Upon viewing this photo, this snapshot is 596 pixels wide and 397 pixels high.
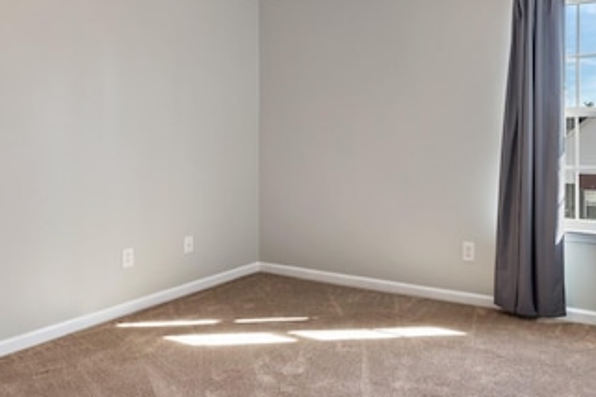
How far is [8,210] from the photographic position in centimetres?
334

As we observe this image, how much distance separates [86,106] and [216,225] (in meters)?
1.37

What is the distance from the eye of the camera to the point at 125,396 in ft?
9.23

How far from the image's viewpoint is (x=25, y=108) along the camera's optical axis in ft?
11.0

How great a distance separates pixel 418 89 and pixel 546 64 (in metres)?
0.93

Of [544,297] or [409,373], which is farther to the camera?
[544,297]

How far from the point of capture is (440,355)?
3093 mm

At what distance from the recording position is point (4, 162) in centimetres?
330

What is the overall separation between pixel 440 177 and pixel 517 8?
4.00 ft

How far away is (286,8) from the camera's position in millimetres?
4635

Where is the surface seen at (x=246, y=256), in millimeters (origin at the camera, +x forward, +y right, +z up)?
(4899, -391, -457)

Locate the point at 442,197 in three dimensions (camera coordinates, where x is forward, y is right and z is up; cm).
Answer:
(399, 101, 1)

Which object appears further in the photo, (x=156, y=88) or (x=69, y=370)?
(x=156, y=88)

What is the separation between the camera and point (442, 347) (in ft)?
10.5

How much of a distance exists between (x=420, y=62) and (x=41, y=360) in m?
2.85

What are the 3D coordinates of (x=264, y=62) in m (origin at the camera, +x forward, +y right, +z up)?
(4.80, -0.25, 1.12)

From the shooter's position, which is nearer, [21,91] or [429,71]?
[21,91]

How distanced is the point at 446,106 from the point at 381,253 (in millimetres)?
1179

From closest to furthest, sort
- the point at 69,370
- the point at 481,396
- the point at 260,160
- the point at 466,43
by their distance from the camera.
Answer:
1. the point at 481,396
2. the point at 69,370
3. the point at 466,43
4. the point at 260,160

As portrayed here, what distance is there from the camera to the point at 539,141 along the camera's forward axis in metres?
3.40

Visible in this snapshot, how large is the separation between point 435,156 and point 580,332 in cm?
144

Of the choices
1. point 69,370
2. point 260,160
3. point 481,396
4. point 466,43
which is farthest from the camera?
point 260,160

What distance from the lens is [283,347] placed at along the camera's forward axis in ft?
10.8
